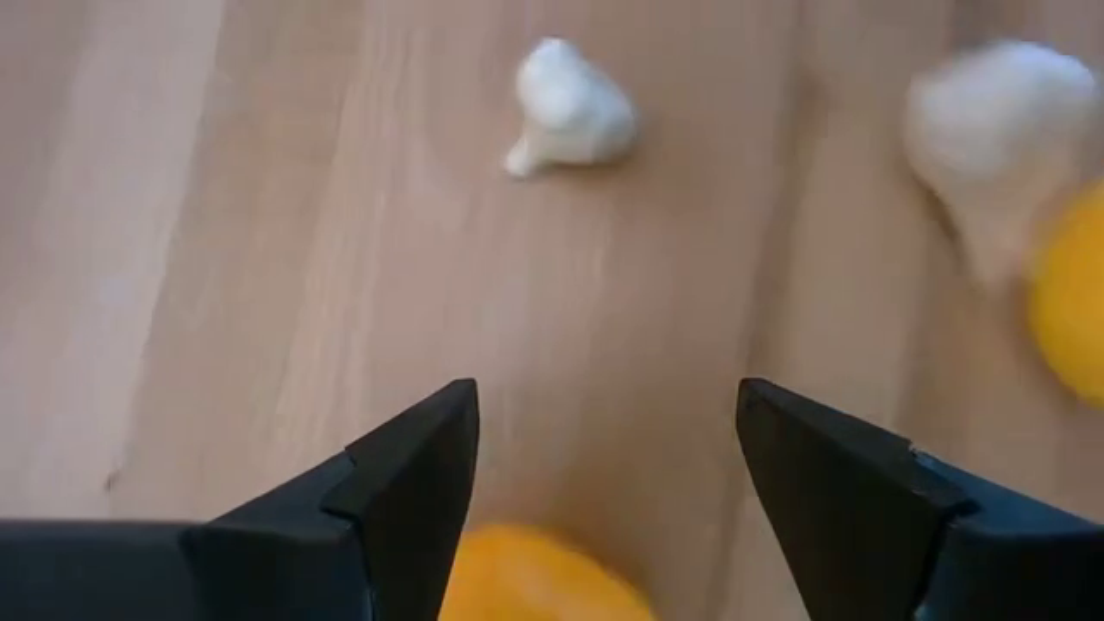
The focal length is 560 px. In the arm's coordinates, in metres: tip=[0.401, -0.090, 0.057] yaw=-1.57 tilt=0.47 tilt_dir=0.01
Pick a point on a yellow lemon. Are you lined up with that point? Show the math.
Yellow lemon: at (1066, 278)
Going straight down, the gripper lands at: (591, 403)
Gap right in the picture ≈ 0.123 m
Gap up in the picture ≈ 0.032 m
Picture right, in the arm's axes = (cos(yaw), sin(yaw)) = (cos(-1.57), sin(-1.57)) = (0.001, -1.000)
Picture up, in the arm's axes = (-sin(yaw), cos(yaw)) = (1.000, 0.001)
Move = gap right × picture right + gap up × picture up = 0.123 × (0.001, -1.000) + 0.032 × (1.000, 0.001) = (0.032, -0.123) m
Target = tip + move = (0.401, -0.090) + (0.032, -0.123) = (0.433, -0.213) m
Length of the move = √(0.032² + (-0.123)²) = 0.127 m
Lined up (within 0.02 m)? 0.127 ≥ 0.02, so no
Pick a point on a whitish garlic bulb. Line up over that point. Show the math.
Whitish garlic bulb: at (580, 118)
Going straight down, the gripper lands at: (591, 403)
Gap right in the picture ≈ -0.004 m
Gap up in the picture ≈ 0.075 m
Picture right, in the arm's axes = (cos(yaw), sin(yaw)) = (cos(-1.57), sin(-1.57)) = (0.001, -1.000)
Picture up, in the arm's axes = (-sin(yaw), cos(yaw)) = (1.000, 0.001)
Move = gap right × picture right + gap up × picture up = -0.004 × (0.001, -1.000) + 0.075 × (1.000, 0.001) = (0.075, 0.004) m
Target = tip + move = (0.401, -0.090) + (0.075, 0.004) = (0.476, -0.086) m
Length of the move = √(0.075² + 0.004²) = 0.075 m
Lined up before the move (within 0.02 m)? 0.075 ≥ 0.02, so no
